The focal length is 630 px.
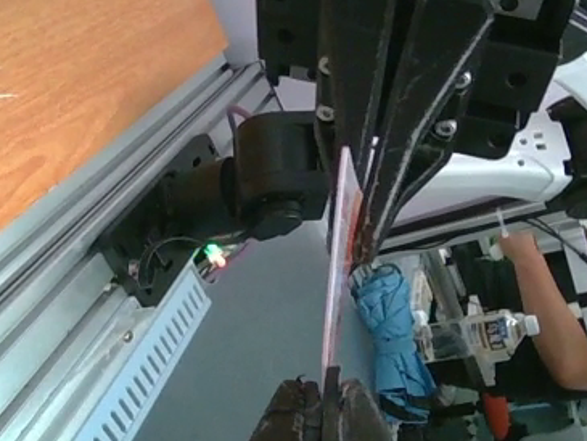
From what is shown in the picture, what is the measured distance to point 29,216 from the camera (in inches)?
16.18

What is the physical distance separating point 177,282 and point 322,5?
1.235ft

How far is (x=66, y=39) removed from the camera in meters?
0.475

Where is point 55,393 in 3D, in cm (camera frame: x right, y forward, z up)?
(-14.4, 39.1, -10.4)

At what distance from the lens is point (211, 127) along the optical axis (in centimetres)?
64.0

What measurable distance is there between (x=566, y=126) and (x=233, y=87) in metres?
0.367

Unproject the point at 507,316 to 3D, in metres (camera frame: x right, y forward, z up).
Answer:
(0.344, 1.007, -0.153)

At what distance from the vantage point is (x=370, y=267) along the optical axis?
89.6 centimetres

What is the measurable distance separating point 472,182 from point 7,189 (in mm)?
324

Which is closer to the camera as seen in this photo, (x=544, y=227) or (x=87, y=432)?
(x=87, y=432)

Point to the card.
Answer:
(332,274)

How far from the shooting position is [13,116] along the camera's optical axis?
413mm

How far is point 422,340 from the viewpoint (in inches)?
41.26

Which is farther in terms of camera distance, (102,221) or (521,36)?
(102,221)

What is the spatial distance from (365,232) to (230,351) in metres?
0.438

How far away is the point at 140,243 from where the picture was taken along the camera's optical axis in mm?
484

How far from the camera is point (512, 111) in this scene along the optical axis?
21.5cm

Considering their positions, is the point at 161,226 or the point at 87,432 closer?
the point at 87,432
